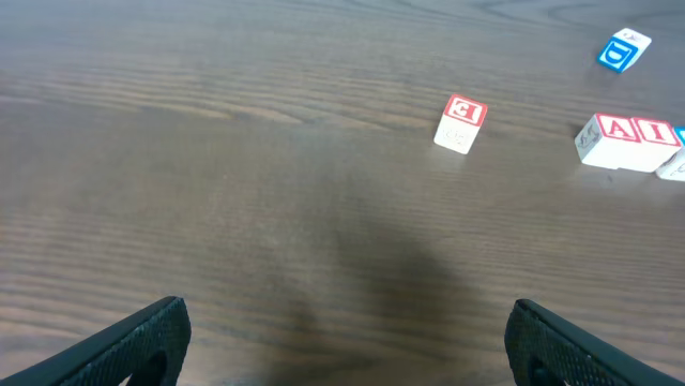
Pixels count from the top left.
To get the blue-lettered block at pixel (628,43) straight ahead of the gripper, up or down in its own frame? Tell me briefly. Shift up.
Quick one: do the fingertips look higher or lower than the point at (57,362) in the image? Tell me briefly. The fingertips are higher in the image.
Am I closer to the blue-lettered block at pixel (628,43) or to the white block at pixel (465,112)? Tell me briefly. Pretty sure it's the white block.
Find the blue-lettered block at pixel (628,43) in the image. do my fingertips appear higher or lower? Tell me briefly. The fingertips are lower in the image.
